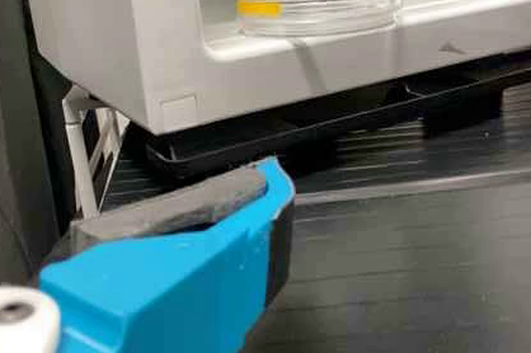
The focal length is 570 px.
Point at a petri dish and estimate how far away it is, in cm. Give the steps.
Pixel: (344, 6)
Edge pixels: (238, 15), (400, 2)
Apparent size = √((400 − 238)² + (15 − 2)²) = 163 px
Physical size ≈ 9.1 cm
Distance = focal length × physical size / apparent size = 570 × 9.1 / 163 = 31.8 cm
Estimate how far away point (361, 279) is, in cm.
20.8
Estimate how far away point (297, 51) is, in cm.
30.0
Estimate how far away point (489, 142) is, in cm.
31.6
